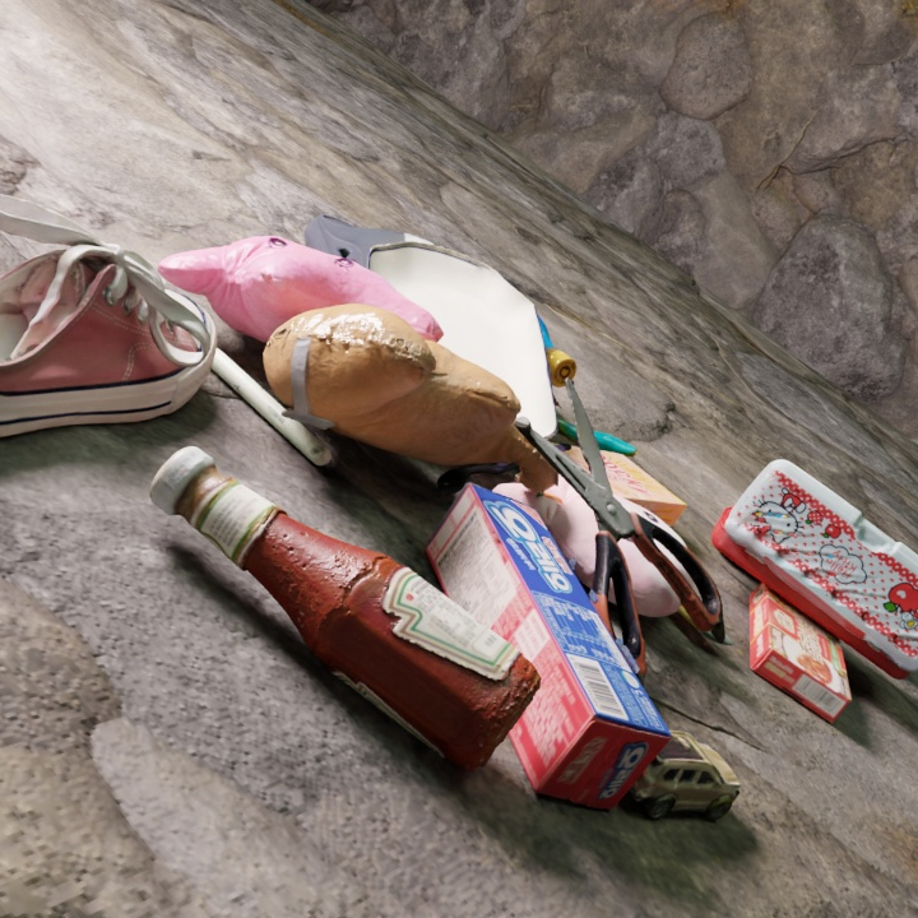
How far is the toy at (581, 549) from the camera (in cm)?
85.0
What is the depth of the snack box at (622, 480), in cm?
99.3
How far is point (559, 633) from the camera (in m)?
0.622
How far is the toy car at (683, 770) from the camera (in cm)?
63.5
